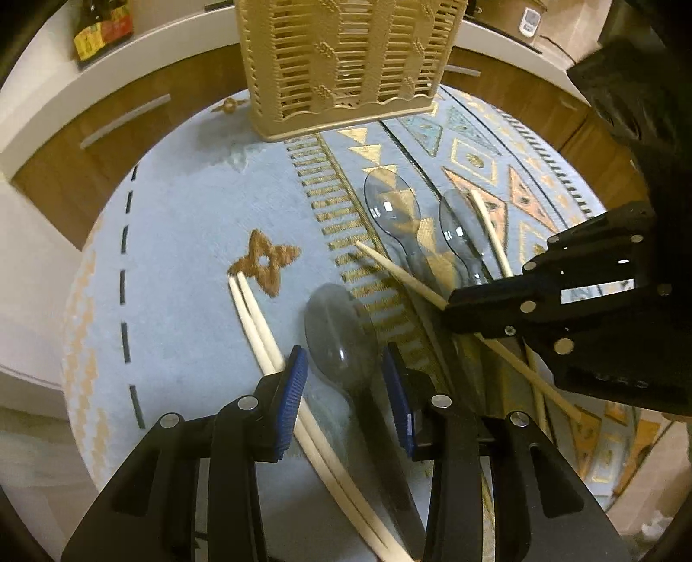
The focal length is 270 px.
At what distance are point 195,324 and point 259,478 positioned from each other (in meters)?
0.088

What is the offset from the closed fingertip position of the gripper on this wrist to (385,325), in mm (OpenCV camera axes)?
(20, -15, 6)

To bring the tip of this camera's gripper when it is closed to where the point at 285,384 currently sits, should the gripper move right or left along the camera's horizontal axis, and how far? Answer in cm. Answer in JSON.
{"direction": "left", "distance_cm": 2.2}

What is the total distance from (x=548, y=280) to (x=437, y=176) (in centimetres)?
12.1

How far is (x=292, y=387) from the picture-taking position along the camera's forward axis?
9.1 cm

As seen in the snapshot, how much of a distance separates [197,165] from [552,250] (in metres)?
0.251

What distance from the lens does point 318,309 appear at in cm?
13.5

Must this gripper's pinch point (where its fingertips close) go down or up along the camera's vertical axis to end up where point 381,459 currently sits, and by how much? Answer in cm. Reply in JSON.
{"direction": "down", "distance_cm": 5.0}

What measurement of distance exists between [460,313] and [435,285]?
1.19 inches

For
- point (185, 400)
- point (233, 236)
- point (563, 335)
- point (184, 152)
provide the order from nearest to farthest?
point (563, 335), point (185, 400), point (233, 236), point (184, 152)

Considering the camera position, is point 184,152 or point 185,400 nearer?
point 185,400

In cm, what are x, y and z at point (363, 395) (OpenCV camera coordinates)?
(0.8, 5.3, 12.2)

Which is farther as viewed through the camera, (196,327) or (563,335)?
(196,327)

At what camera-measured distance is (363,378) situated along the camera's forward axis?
0.407ft

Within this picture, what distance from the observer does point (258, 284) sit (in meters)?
0.140

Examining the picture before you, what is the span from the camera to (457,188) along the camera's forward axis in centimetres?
18.0

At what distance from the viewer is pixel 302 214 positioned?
0.522 ft

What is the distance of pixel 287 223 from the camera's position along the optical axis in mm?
156

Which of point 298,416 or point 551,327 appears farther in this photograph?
point 298,416

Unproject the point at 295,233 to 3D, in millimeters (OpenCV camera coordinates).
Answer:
(-30, -32, 153)

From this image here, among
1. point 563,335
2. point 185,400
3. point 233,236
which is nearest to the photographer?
point 563,335

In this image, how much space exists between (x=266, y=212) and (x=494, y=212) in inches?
6.46

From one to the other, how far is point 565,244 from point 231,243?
189 mm

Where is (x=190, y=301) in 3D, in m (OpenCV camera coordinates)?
(-0.089, 0.008, 0.133)

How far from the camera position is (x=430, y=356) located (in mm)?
132

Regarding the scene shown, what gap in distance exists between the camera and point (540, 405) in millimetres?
120

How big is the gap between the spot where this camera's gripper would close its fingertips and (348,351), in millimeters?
5
